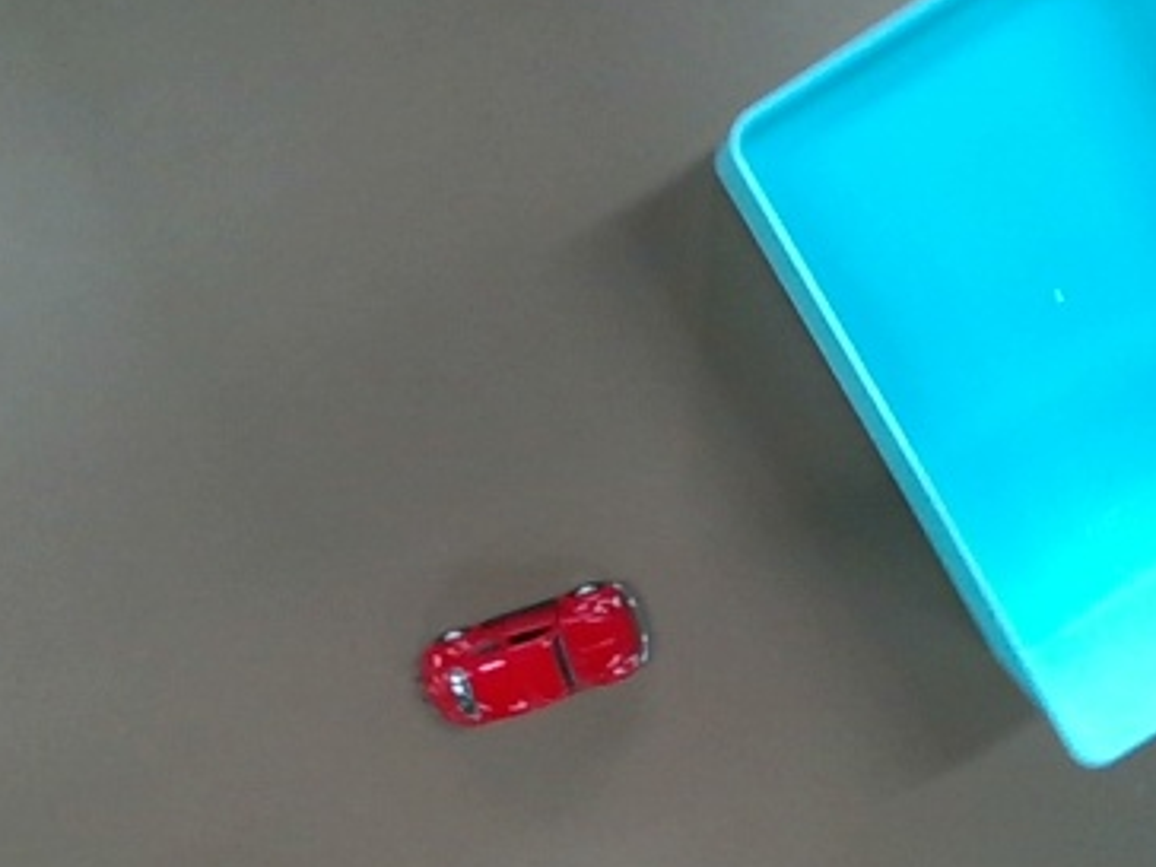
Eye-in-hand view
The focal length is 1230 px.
With the red beetle toy in the right hand and the blue box at column 1106, row 230 in the left, each pinched across its width, which hand has the smaller gap between its fingers, right arm or left arm? right arm
If only a small patch of counter is free, is the blue box at column 1106, row 230 the better one to put there rather than the red beetle toy? no
